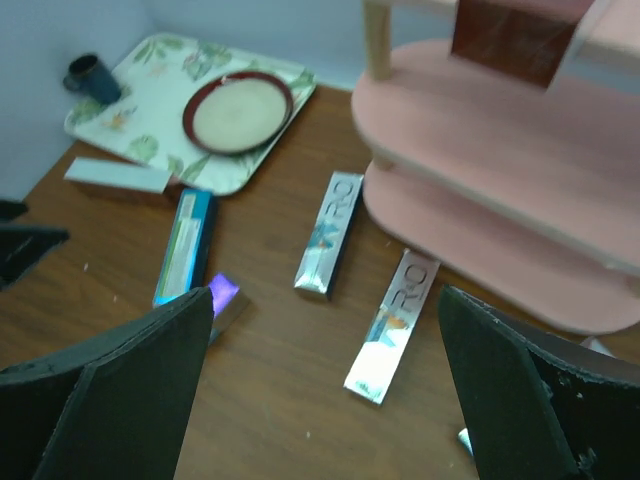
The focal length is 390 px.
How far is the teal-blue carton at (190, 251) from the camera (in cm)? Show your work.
Physical size ≈ 5.7 cm
Edge pixels: (168, 246), (207, 256)
Apparent size = √((207 − 168)² + (256 − 246)²) = 40 px
Depth = focal length × physical size / apparent size = 390 × 5.7 / 40 = 55.6 cm
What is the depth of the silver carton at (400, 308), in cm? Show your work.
Physical size ≈ 18.7 cm
Edge pixels: (361, 395), (424, 257)
Apparent size = √((424 − 361)² + (395 − 257)²) = 152 px
Depth = focal length × physical size / apparent size = 390 × 18.7 / 152 = 48.0 cm
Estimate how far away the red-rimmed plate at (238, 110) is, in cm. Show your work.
Physical size ≈ 19.8 cm
Edge pixels: (189, 138), (286, 86)
Apparent size = √((286 − 189)² + (138 − 86)²) = 110 px
Depth = focal length × physical size / apparent size = 390 × 19.8 / 110 = 70.2 cm
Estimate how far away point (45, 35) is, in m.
0.700
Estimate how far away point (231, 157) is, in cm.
67.7
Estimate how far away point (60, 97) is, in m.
0.757
